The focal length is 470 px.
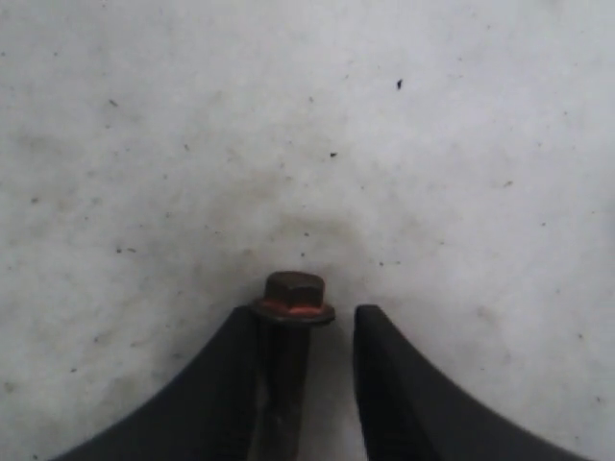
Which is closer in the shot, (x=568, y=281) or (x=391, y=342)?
(x=391, y=342)

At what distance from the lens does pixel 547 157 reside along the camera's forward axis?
0.444 ft

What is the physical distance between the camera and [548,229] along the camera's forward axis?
136 mm

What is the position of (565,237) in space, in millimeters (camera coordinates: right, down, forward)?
(74, 9, 137)

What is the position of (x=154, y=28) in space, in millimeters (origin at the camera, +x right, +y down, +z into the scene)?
(-38, -44, 116)

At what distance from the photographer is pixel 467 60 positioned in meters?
0.13

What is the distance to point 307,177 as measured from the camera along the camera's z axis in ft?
0.41

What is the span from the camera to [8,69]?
111 mm

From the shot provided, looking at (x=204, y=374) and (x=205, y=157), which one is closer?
(x=204, y=374)

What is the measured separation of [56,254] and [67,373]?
1.14 inches

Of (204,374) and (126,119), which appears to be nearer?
(204,374)

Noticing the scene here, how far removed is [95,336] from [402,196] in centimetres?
8.6

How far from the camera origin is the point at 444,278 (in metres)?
0.13

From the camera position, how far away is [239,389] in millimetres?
89

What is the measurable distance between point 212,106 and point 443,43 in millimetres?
65

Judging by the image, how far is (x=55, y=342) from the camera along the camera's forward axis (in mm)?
114

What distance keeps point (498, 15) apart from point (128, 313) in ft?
0.41

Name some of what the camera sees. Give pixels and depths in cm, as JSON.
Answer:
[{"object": "rusty hex-head bolt", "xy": [290, 305], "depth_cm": 11.0}]
